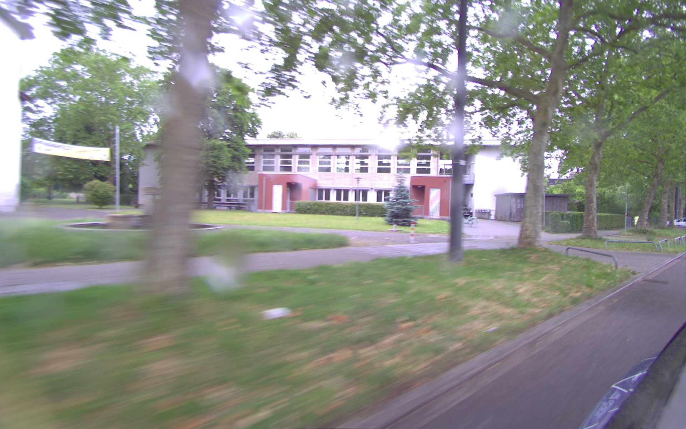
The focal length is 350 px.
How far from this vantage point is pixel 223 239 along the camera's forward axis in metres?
10.2

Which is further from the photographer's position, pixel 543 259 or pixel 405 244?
pixel 405 244

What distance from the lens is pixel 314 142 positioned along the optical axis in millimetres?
42703

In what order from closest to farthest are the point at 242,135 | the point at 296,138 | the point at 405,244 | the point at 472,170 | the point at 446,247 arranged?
the point at 446,247, the point at 405,244, the point at 242,135, the point at 472,170, the point at 296,138

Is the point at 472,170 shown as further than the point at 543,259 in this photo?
Yes

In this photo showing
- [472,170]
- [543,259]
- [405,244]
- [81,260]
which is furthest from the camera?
[472,170]

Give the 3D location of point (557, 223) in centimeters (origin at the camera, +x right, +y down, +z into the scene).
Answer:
(1570, 87, 2542)

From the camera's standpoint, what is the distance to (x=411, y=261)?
8.81 meters

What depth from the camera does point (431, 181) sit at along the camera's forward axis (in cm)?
3328

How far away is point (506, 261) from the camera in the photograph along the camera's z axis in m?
9.44

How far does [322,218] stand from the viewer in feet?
90.0

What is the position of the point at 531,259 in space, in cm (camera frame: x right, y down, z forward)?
(520, 128, 957)

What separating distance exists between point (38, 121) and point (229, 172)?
1101 inches

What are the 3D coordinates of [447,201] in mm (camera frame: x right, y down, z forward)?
(10096, -764, 32943)

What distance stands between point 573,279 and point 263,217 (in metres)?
22.6

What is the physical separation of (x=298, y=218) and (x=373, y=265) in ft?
62.8

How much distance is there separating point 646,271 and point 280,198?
30.4 m

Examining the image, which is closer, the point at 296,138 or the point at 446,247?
the point at 446,247

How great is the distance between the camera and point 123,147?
41.1m

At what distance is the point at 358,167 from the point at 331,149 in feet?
33.2

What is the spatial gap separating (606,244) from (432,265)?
42.4ft

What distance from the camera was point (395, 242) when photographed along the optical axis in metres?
14.2

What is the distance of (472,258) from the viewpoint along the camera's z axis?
10.0m
